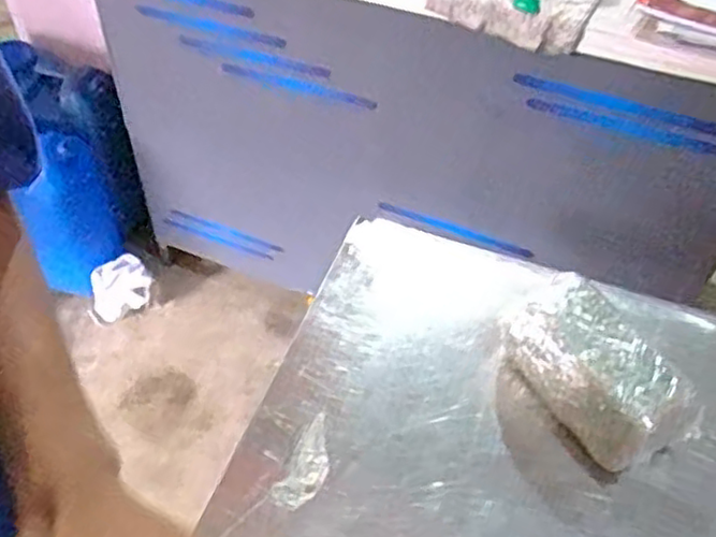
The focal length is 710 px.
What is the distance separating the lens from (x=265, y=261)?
5.261ft

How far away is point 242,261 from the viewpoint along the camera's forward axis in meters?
1.638

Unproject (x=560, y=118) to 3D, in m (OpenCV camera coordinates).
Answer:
(0.287, -0.212, 1.031)

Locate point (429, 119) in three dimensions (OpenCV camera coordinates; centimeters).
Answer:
(11.5, -23.9, 115.5)

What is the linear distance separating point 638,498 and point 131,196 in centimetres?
128.9

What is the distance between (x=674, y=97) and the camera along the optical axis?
0.929m

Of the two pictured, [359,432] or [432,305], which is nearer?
[359,432]

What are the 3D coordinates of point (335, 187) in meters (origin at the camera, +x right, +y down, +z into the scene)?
(-0.044, -0.158, 1.387)

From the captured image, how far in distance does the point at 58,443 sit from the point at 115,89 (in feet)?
4.054

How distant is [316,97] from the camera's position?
1227 mm

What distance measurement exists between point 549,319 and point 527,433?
108mm

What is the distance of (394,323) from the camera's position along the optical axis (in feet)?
2.458

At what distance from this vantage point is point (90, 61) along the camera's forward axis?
4.992ft

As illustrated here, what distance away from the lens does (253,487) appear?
0.623 m

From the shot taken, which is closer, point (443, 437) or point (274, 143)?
point (443, 437)

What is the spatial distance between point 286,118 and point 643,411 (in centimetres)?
89.3

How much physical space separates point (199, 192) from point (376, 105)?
1.820ft

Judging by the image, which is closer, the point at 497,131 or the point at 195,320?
the point at 497,131

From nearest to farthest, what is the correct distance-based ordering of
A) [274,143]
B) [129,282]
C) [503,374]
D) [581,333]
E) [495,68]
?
[581,333] → [503,374] → [495,68] → [274,143] → [129,282]

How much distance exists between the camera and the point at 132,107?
1472 millimetres

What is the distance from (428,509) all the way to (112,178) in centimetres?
119.2

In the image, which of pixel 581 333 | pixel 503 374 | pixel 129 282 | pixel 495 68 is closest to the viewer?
pixel 581 333

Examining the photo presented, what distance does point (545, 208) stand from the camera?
3.785 ft
